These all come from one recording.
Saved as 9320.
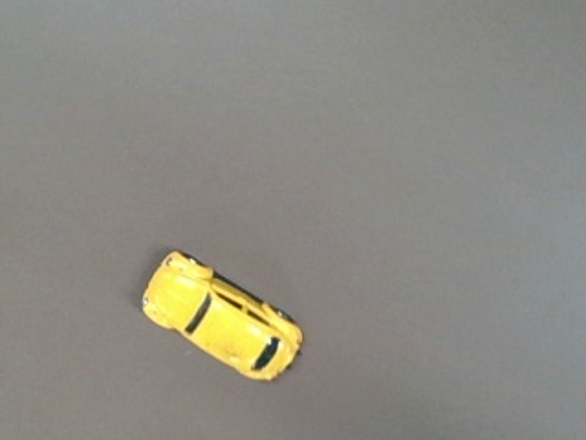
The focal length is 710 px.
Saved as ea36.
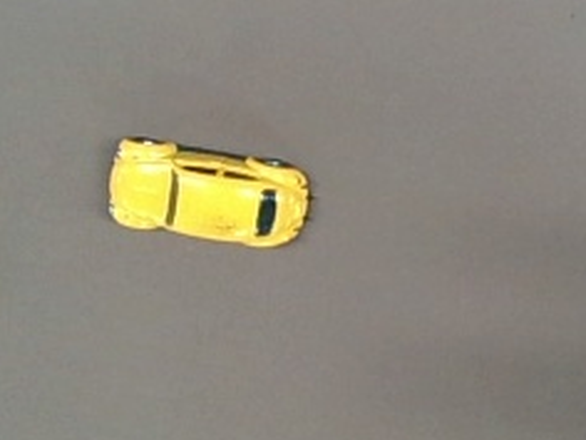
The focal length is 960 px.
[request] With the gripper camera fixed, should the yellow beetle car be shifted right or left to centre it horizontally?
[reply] right
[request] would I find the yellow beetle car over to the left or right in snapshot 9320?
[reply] left
